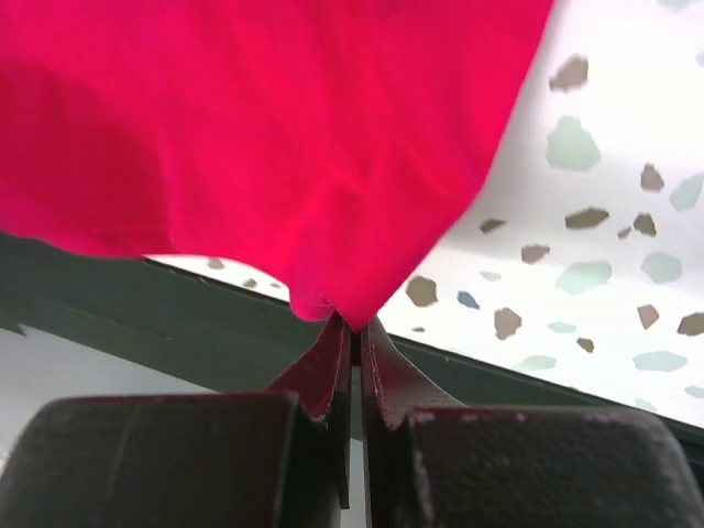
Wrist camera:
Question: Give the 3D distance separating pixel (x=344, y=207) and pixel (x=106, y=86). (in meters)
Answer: 0.101

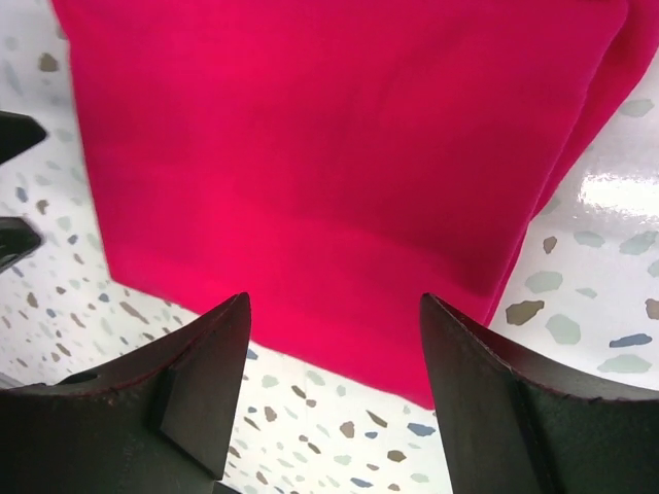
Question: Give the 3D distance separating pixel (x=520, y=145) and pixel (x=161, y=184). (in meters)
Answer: 0.165

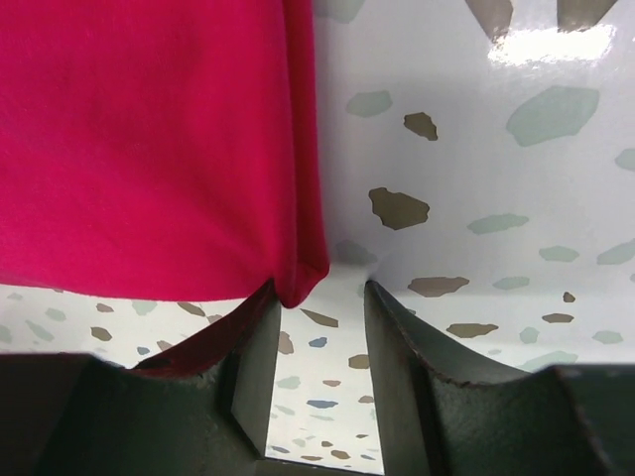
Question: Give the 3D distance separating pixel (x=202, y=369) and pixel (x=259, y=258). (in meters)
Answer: 0.071

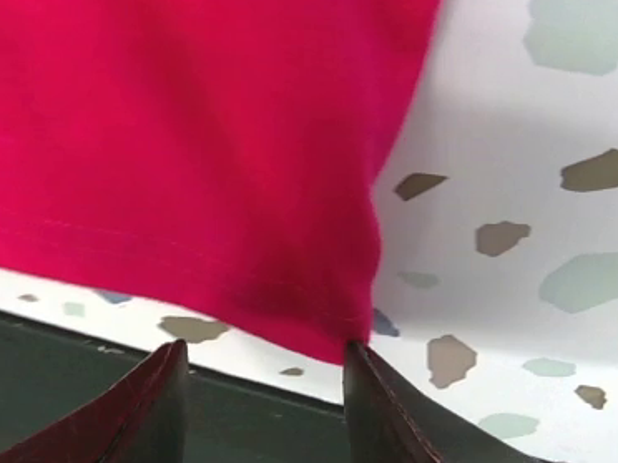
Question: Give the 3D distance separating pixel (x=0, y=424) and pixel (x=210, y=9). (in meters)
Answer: 0.179

